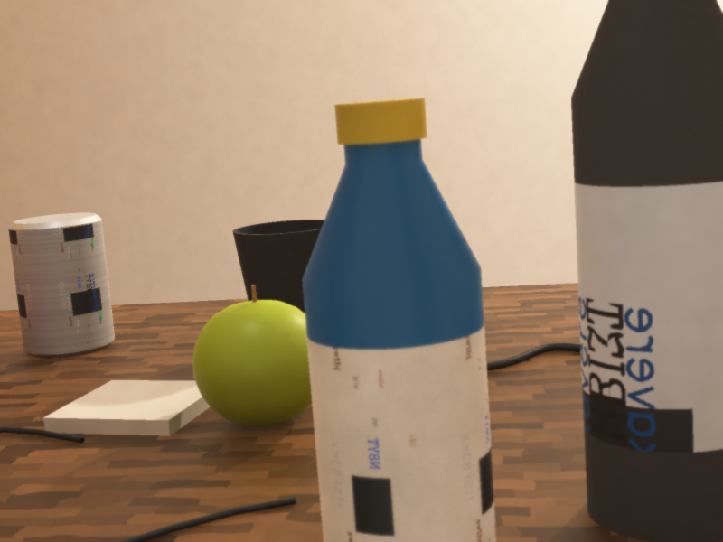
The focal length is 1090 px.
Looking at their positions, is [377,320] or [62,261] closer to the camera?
[377,320]

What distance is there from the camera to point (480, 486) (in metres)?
0.366

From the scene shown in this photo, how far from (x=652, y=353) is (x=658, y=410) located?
0.079 ft

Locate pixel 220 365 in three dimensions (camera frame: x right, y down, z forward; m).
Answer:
(-0.081, 0.054, 0.628)

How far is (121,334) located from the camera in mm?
953

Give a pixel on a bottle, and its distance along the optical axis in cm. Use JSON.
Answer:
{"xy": [397, 346], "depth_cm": 34.5}

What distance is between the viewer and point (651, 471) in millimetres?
453

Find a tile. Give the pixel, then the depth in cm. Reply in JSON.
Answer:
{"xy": [130, 409], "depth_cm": 68.0}

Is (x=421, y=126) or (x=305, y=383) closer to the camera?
(x=421, y=126)

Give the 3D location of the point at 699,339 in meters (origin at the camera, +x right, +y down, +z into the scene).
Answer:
(0.136, 0.027, 0.439)

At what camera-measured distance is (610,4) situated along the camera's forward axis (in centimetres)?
45.1

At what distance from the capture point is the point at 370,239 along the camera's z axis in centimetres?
34.8

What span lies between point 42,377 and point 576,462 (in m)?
0.438

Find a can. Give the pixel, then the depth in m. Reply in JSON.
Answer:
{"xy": [61, 285], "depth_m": 0.867}

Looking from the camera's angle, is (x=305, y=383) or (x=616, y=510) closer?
(x=616, y=510)

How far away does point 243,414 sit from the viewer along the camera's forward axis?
0.635m

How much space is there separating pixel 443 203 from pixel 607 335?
0.428 feet

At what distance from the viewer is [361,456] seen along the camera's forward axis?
0.355 metres

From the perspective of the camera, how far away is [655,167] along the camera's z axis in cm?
43.0

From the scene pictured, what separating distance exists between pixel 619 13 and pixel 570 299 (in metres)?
0.542
